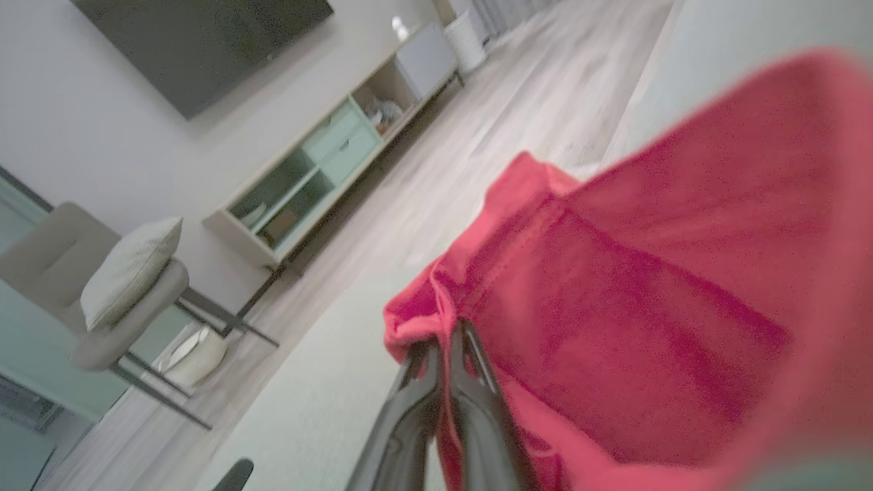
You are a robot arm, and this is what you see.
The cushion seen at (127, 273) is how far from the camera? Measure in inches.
The cushion seen at (127, 273) sits about 47 inches away.
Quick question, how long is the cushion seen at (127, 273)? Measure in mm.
Around 428 millimetres long.
